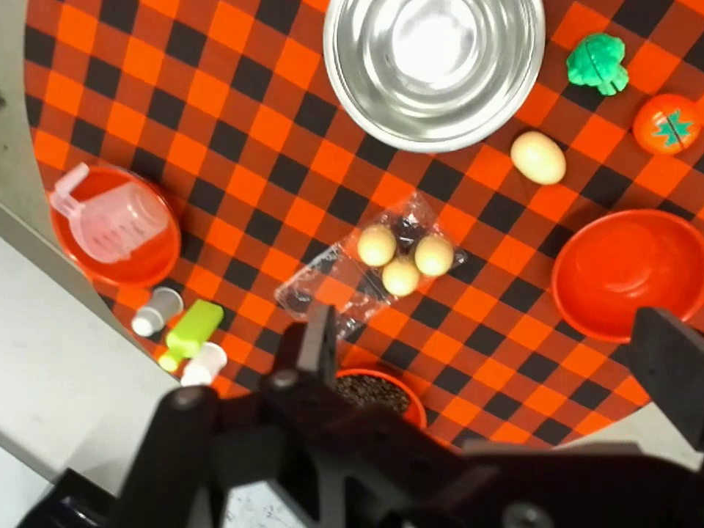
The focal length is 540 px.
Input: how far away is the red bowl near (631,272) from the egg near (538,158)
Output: approx 197 millimetres
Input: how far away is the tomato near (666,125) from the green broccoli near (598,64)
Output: approx 94 millimetres
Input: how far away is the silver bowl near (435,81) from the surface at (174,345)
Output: approx 446 millimetres
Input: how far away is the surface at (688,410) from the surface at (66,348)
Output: approx 1766 millimetres
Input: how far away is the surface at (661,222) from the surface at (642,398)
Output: approx 269 millimetres
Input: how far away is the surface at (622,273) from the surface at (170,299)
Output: approx 566 millimetres
